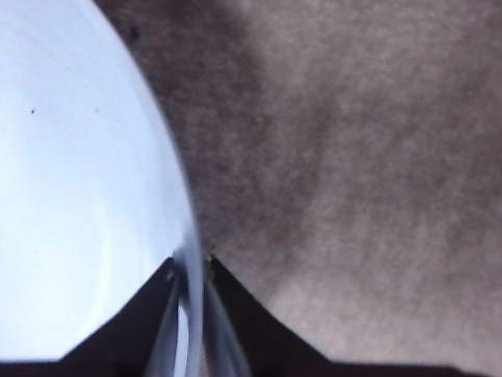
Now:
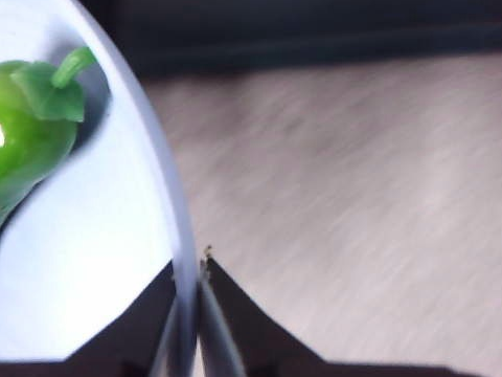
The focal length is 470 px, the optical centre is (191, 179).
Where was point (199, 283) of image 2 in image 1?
on the gripper
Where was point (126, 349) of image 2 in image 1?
on the gripper
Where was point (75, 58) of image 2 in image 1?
out of view
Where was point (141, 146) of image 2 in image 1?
moved
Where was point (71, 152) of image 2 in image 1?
out of view
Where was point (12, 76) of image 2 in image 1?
out of view
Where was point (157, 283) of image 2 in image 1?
on the gripper
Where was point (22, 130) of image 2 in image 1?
out of view
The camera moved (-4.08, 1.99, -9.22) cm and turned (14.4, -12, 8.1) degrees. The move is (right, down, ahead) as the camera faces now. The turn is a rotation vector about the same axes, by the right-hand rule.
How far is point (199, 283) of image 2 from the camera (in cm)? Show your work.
In image 1: it moves with the camera, so can't triangulate
Estimated depth: about 11.7 cm
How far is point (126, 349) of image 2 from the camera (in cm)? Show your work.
In image 1: it moves with the camera, so can't triangulate
Estimated depth: about 8.3 cm
